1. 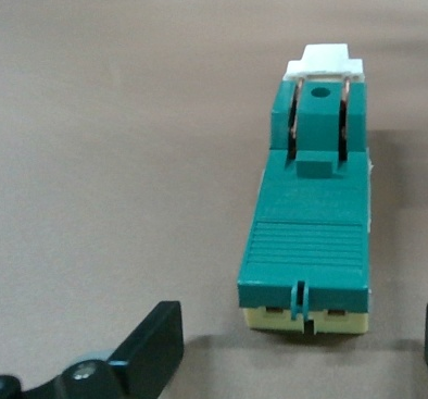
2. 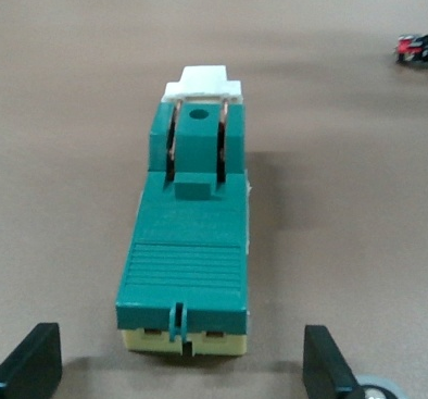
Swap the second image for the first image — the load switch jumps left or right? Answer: right
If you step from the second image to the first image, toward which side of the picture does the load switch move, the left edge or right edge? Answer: right edge
